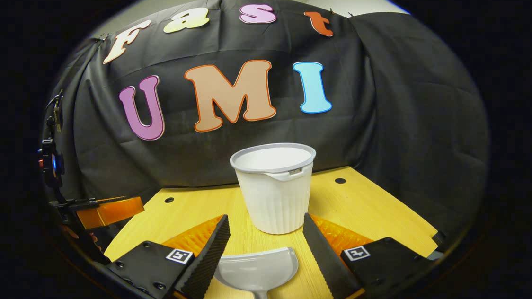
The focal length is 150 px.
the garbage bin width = 16.8 centimeters
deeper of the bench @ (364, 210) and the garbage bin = the bench
